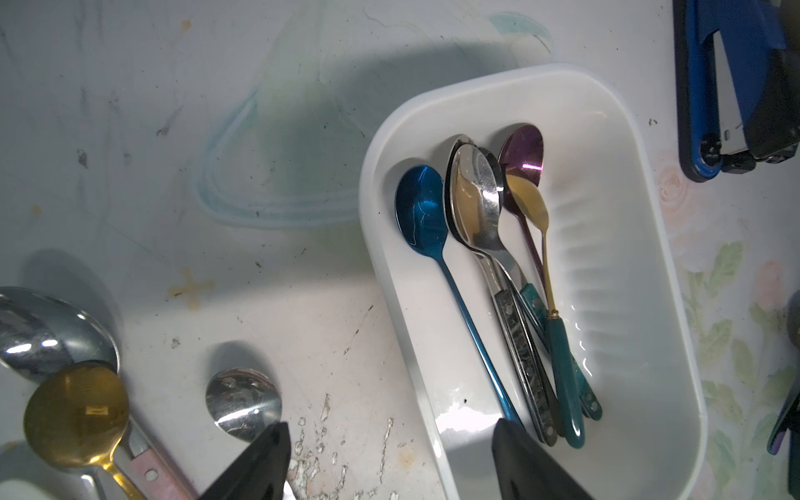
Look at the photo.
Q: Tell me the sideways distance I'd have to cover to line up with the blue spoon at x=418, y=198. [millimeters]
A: I'd say 15mm right.
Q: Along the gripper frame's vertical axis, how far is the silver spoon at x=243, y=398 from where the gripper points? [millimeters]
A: The gripper should go 40mm down.
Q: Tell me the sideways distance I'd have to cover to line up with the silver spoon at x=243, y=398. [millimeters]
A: I'd say 80mm left.
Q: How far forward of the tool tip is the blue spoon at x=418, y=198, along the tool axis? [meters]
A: Approx. 0.102m.
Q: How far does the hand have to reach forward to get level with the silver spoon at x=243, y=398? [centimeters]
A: 4.0cm or so.
